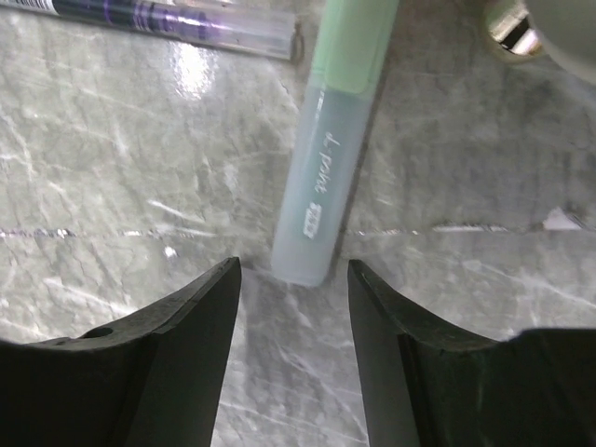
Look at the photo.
**Question:** For alignment with the highlighter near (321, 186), what lateral step should the arm take?
**Answer:** 12 millimeters right

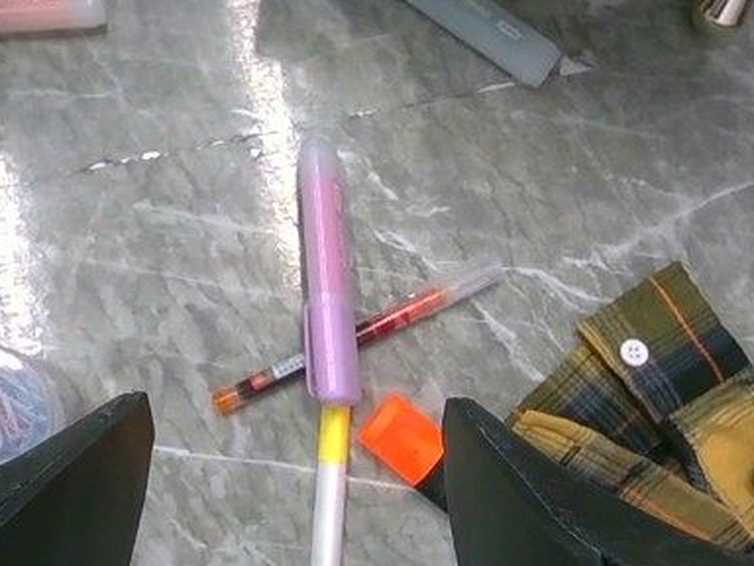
**Question:** For alignment with the thin red pen, what lateral step should the arm take?
**Answer:** 55 millimeters right

